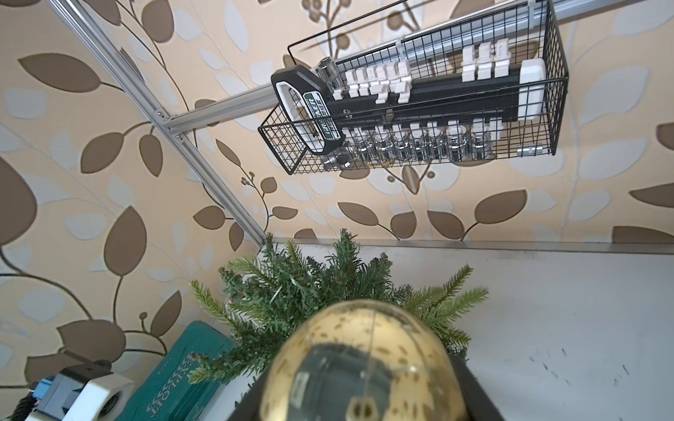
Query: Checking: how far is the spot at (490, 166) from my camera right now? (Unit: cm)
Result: 49.6 cm.
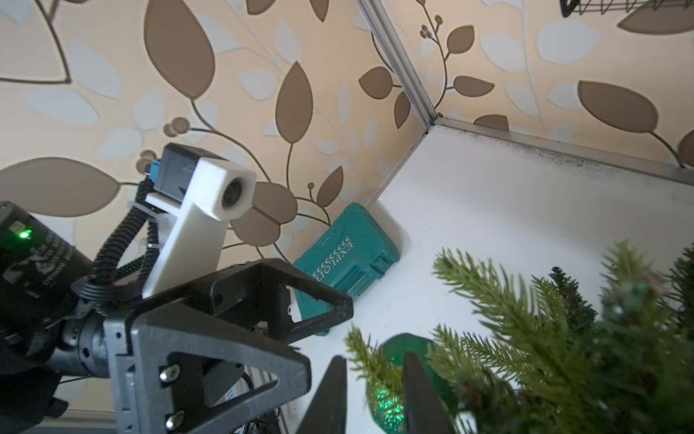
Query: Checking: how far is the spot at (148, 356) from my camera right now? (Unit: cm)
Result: 13.2 cm.
